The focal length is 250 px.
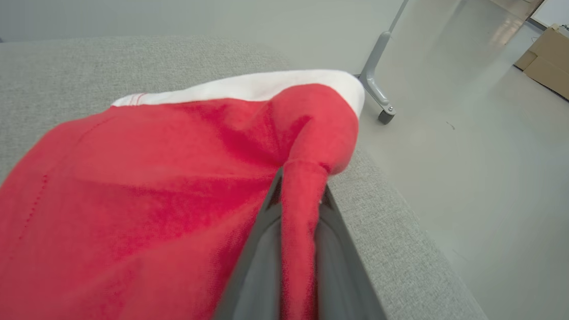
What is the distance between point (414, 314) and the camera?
15.6cm

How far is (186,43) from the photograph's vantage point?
285mm

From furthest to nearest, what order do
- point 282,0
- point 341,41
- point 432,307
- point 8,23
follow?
1. point 341,41
2. point 282,0
3. point 8,23
4. point 432,307

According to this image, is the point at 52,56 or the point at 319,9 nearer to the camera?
the point at 52,56

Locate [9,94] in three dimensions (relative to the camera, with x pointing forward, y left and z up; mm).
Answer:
(182, 209, 50)

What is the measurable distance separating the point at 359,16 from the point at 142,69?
684mm

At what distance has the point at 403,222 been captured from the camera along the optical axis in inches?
7.65

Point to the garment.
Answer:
[141,188]

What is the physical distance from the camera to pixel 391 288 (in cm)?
16.3

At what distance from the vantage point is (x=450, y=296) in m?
0.169

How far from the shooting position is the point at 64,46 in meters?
0.233

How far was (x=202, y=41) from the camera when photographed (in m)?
0.296

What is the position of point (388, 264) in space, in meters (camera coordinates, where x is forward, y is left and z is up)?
(0.173, -0.071, -0.071)

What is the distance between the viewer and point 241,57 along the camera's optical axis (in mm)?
292

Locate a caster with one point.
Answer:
[386, 117]

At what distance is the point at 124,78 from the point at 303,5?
1.791ft

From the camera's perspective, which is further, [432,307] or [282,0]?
[282,0]

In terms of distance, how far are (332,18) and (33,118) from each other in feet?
2.300
